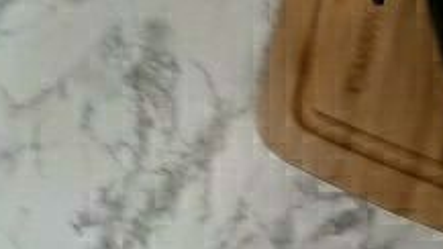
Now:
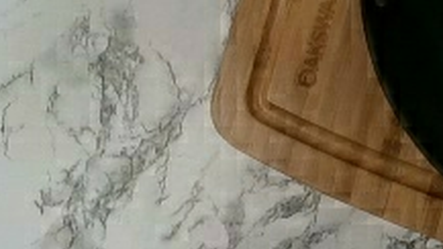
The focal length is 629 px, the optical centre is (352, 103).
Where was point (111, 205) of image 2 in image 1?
[151, 223]
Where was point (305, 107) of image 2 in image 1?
[355, 114]
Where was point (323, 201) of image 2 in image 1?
[379, 215]
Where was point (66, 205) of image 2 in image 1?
[103, 224]
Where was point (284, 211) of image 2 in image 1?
[336, 227]
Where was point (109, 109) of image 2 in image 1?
[146, 122]
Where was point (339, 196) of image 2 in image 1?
[398, 211]
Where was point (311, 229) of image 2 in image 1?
[366, 246]
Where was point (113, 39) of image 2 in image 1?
[147, 49]
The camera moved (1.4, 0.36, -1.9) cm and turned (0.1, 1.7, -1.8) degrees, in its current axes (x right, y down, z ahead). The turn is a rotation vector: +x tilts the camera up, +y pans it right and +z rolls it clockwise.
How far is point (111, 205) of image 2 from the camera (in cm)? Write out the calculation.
Match in image 1: (151, 223)
Lens distortion: small
With the camera's turn undone = (151, 223) rotated by (-0.1, -1.7, 1.8) degrees = (126, 219)
Parallax in x = 126 - 111 = 15 px
Pixels from centre = 126 - 352 = -226 px
Depth = (focal length × move right - pixels from centre × move ahead) / parallax = (629 × 1.4 - (-226) × (-1.9)) / 15 = (880.6 - 429.4) / 15 = 451.2 / 15 = 30.1 cm
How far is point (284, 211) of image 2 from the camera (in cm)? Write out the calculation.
Match in image 1: (336, 227)
Lens distortion: small
With the camera's turn undone = (336, 227) rotated by (-0.1, -1.7, 1.8) degrees = (313, 227)
Parallax in x = 313 - 284 = 29 px
Pixels from centre = 313 - 352 = -39 px
Depth = (focal length × move right - pixels from centre × move ahead) / parallax = (629 × 1.4 - (-39) × (-1.9)) / 29 = (880.6 - 74.1) / 29 = 806.5 / 29 = 27.8 cm
